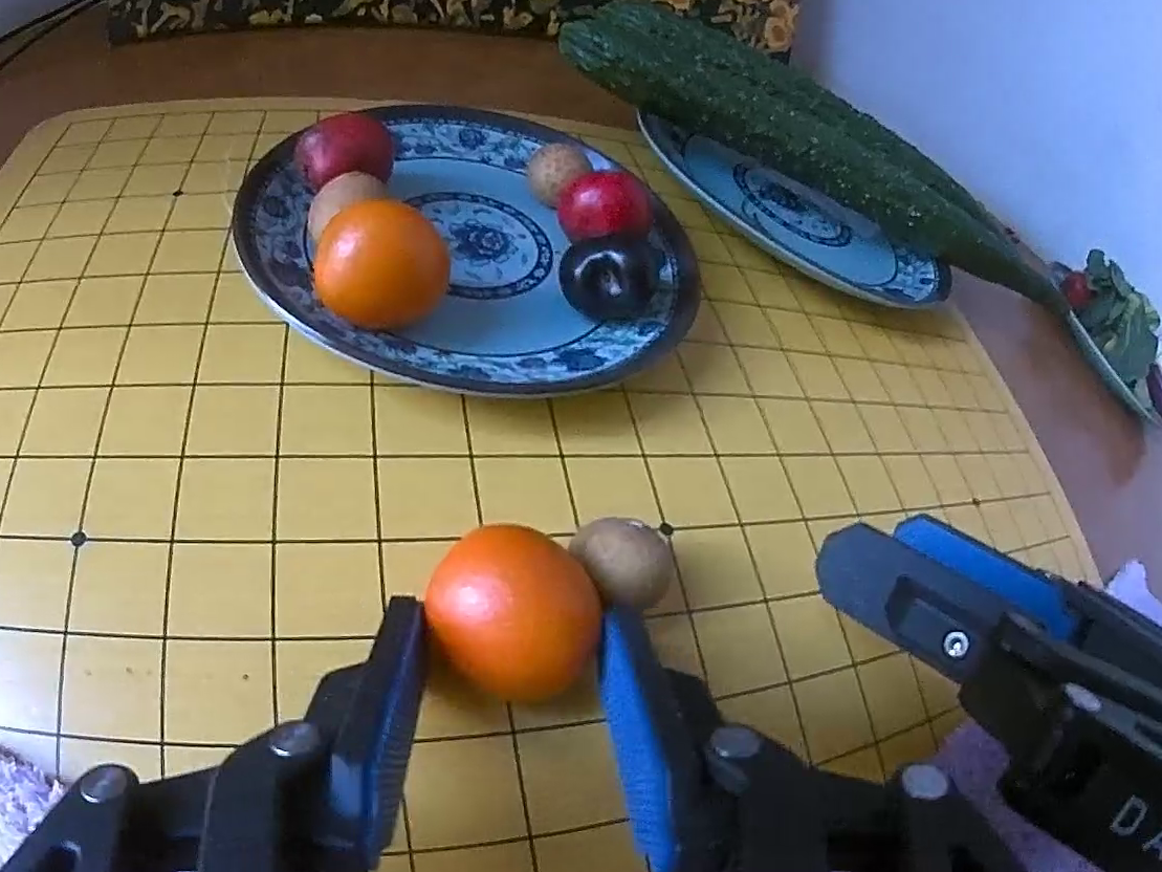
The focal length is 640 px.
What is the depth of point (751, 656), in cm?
14.2
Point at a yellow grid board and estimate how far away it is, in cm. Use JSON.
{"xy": [123, 515], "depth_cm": 12.8}
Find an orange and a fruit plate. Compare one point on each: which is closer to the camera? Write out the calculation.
Orange: at (512, 609), depth ≈ 10.6 cm
Fruit plate: at (501, 330), depth ≈ 17.9 cm
Depths: 10.6 < 17.9
Closer: orange
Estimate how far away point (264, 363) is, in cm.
16.0
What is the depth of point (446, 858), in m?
0.104
